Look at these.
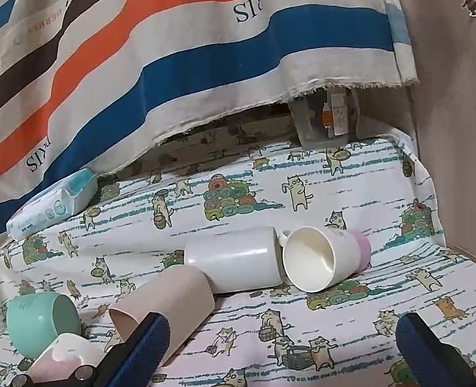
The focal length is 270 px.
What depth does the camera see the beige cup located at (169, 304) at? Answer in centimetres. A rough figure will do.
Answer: 25 centimeters.
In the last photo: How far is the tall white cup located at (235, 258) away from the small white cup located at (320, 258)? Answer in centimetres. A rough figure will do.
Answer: 12 centimeters.
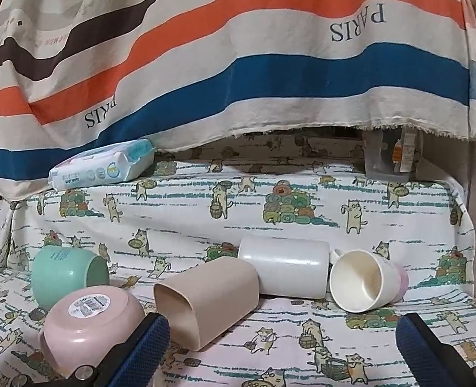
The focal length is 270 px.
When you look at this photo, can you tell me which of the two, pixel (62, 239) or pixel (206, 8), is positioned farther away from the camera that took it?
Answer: Pixel (62, 239).
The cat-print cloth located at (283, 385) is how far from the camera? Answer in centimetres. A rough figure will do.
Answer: 18 centimeters.
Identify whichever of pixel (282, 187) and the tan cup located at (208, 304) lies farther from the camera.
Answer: Pixel (282, 187).
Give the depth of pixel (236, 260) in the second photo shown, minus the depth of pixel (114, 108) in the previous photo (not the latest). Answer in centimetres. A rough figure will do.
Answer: -9 centimeters.
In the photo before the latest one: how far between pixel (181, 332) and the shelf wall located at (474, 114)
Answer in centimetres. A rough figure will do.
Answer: 41 centimeters.
